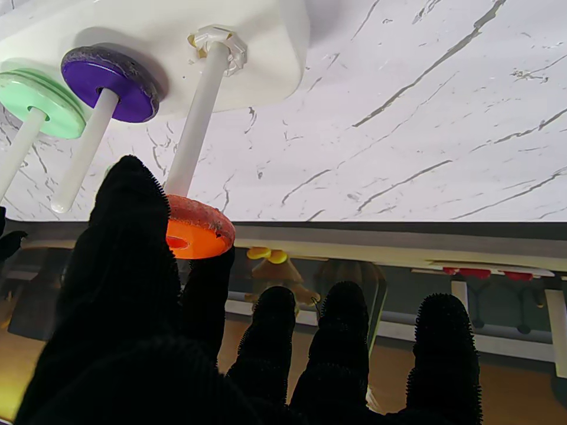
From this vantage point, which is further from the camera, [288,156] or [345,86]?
[288,156]

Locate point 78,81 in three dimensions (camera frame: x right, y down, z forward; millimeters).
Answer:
(-116, -74, 174)

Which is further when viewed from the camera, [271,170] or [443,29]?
[271,170]

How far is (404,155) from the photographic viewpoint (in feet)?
0.893

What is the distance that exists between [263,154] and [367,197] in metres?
0.118

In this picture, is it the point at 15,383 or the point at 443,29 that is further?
the point at 15,383

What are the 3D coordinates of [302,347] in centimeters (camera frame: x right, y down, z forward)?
(3.4, 25.9, 61.7)

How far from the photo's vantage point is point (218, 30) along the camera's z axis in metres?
0.148

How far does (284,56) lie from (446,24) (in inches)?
3.27

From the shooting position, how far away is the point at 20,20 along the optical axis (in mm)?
162

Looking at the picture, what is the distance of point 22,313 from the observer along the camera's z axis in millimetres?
859

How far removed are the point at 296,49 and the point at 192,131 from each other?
63 millimetres

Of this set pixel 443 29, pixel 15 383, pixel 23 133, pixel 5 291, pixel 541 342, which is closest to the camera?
pixel 443 29

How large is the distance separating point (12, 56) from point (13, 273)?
106.1cm

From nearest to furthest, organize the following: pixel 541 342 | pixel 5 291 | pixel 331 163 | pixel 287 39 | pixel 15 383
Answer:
1. pixel 287 39
2. pixel 331 163
3. pixel 541 342
4. pixel 15 383
5. pixel 5 291

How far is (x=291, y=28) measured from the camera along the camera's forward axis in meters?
0.147

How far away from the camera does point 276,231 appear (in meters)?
0.703

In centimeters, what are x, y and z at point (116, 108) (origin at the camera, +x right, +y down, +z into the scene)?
(-10.3, -6.4, 19.0)

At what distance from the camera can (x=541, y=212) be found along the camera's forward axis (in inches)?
12.35

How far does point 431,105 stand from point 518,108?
1.94 inches

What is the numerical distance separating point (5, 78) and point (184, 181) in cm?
15.5

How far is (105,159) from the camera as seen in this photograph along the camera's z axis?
1.199 feet

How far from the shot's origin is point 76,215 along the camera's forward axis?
61.7cm
